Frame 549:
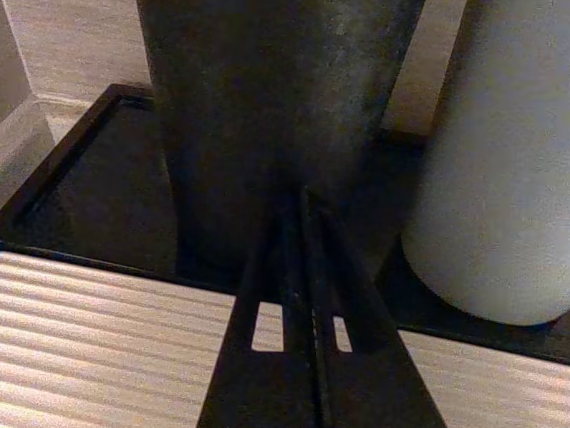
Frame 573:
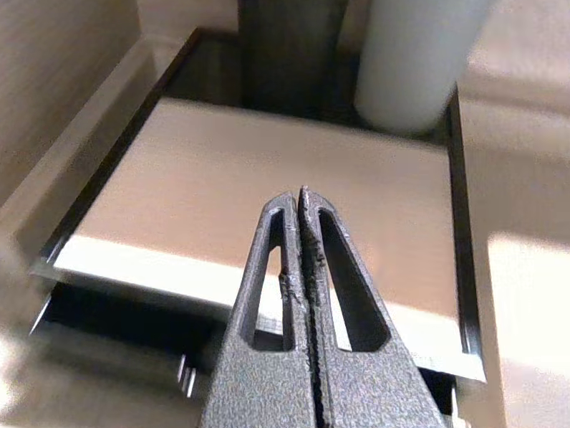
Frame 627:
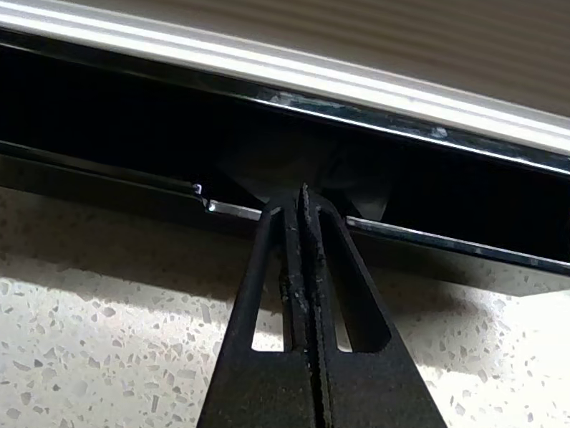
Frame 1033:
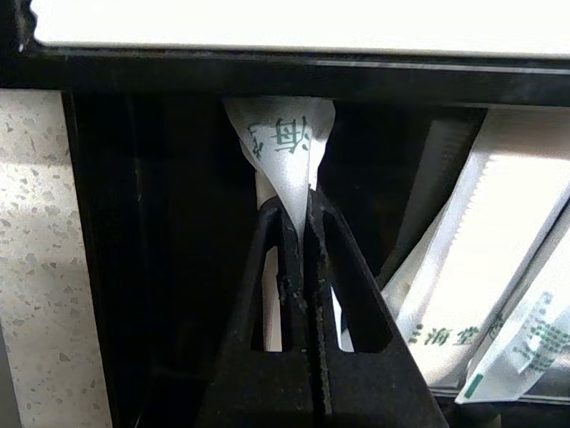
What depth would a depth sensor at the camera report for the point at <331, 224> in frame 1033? 4.8 inches.
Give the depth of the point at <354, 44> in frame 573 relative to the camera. 13.7 inches.
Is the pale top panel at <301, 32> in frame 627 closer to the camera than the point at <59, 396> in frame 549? Nope.
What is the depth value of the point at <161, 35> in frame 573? 16.2 inches.
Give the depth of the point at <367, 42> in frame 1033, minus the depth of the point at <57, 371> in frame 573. -6.5 inches.
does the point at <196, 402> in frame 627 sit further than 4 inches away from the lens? Yep.
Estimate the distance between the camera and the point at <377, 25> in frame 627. 6.0 inches.
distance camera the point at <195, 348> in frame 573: 8.7 inches.
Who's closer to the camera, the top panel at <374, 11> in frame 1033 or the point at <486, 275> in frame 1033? The top panel at <374, 11> in frame 1033.
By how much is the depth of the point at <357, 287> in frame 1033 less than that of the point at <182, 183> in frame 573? 6.5 inches.
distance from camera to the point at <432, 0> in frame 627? 6.2 inches.
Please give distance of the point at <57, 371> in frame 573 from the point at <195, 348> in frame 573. 3.7 inches.
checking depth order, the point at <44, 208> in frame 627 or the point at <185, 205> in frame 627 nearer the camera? The point at <185, 205> in frame 627.
